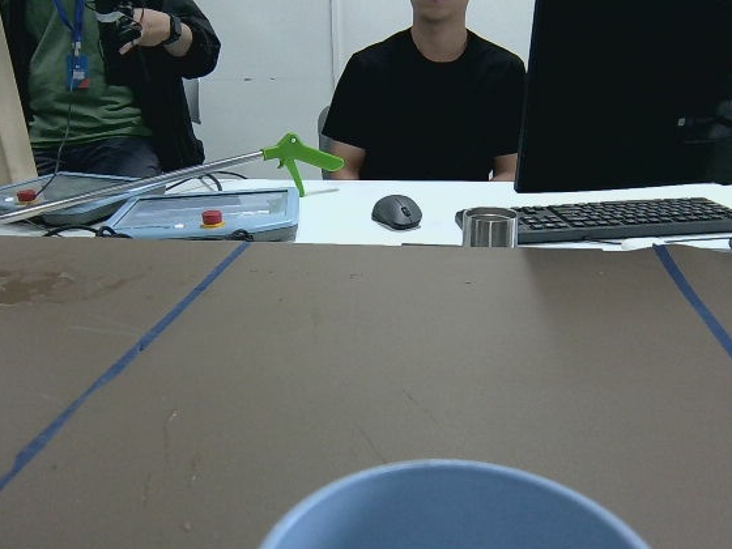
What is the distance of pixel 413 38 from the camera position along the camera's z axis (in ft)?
4.78

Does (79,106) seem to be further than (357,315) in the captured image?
Yes

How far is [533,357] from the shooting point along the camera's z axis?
1.281 feet

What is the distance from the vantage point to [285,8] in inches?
92.44

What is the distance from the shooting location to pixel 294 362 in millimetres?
396

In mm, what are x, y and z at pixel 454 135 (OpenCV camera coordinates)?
(212, -334, 1447)

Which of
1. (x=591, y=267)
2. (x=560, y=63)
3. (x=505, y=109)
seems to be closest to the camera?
(x=591, y=267)

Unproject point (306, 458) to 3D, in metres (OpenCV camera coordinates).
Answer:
(-0.030, 0.093, 0.306)

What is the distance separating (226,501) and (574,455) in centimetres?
17.1

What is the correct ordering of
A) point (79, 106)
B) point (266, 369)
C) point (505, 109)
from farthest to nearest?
point (79, 106)
point (505, 109)
point (266, 369)

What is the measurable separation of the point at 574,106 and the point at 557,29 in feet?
0.26

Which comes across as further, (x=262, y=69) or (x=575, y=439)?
(x=262, y=69)

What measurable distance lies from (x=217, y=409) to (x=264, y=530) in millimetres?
101

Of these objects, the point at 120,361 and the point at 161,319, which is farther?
the point at 161,319

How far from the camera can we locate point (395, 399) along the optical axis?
13.84 inches

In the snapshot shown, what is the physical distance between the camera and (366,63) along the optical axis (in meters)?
1.46

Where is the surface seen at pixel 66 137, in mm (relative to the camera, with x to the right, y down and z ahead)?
(-779, -355, 1595)

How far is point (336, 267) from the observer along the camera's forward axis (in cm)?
54.9

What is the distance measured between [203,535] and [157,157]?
5.188 feet

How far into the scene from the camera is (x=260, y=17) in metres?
2.37

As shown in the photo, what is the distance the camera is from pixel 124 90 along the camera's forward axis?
164.3cm

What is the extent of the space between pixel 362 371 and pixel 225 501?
0.13 metres

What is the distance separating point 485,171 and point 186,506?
131.7cm
